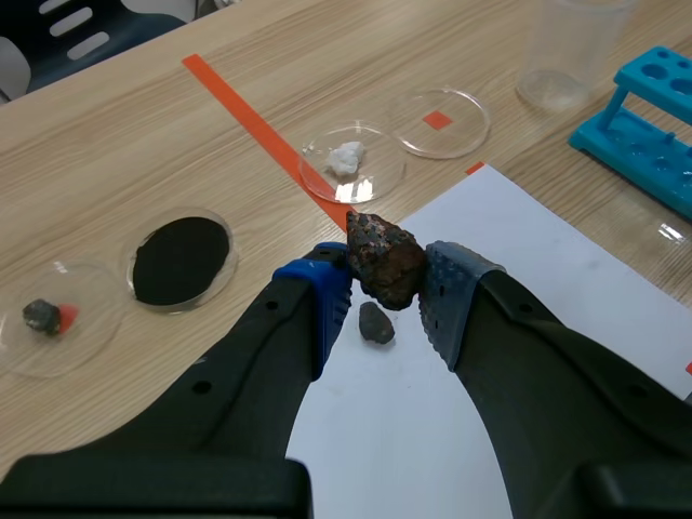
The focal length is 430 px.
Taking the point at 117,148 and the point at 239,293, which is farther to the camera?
the point at 117,148

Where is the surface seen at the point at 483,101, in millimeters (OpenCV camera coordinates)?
(127, -158, 401)

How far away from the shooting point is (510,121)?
0.385 metres

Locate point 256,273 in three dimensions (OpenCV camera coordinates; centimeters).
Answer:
(-6.9, 0.4, 31.6)

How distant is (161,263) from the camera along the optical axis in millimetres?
321

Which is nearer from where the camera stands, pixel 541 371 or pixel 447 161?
pixel 541 371

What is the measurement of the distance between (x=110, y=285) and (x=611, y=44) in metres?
0.442

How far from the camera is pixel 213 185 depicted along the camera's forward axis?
0.364m

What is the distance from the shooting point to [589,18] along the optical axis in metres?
0.320

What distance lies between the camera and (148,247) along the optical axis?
33.1 centimetres

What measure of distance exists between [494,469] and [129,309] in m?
0.264

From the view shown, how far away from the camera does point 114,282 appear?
0.318m

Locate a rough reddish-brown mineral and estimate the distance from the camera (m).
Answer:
[382, 258], 0.138 m

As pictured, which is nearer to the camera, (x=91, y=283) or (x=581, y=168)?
(x=91, y=283)

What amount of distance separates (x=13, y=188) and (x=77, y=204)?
7.1 centimetres

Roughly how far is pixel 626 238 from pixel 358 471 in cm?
25.5

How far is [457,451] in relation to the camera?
0.245 metres

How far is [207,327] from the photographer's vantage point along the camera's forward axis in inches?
11.60

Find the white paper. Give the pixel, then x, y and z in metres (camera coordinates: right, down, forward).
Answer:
[584,290], at (0.163, 0.016, 0.294)
